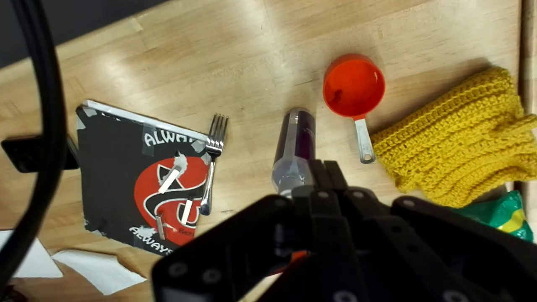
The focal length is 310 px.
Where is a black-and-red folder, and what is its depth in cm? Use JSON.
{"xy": [113, 167], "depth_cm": 53.3}
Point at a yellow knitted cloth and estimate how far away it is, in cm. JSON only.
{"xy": [461, 138], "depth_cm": 37.4}
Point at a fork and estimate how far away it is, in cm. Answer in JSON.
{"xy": [215, 155], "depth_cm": 48.1}
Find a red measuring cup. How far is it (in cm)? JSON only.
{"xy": [355, 86], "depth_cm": 40.3}
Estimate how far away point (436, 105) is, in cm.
37.1
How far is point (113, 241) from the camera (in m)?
0.643
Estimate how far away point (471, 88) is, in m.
0.352
